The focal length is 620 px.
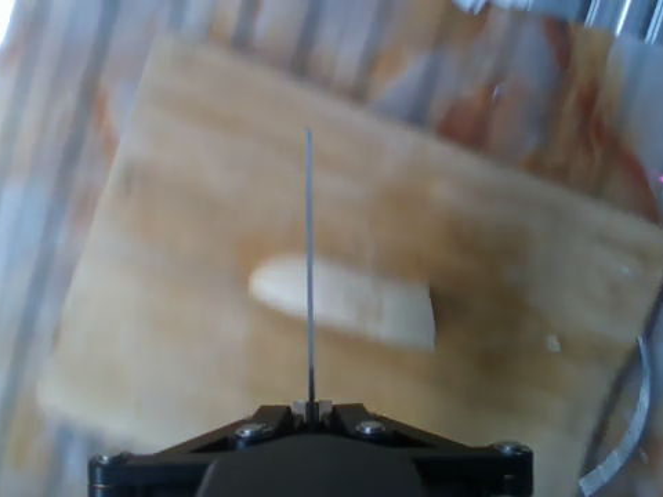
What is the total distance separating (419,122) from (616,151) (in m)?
0.124

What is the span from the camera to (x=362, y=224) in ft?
1.227

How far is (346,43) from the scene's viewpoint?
38.1 cm

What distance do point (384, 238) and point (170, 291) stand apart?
13.3cm

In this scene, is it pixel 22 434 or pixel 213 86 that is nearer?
pixel 213 86

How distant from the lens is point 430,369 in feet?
1.249

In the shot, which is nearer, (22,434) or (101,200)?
(101,200)

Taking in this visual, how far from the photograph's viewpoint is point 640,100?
0.388 meters

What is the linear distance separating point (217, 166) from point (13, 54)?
14.3 cm

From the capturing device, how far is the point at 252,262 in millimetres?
374

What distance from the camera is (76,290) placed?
14.66 inches

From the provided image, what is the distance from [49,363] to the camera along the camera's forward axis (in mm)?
375

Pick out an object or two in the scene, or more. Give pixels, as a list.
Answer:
- blade (308, 262)

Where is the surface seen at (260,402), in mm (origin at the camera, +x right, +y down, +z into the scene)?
(-43, 93, 379)

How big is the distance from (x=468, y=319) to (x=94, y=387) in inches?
9.02

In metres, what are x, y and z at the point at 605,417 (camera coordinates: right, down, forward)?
(0.173, 0.107, 0.399)

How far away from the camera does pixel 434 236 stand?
1.231 ft
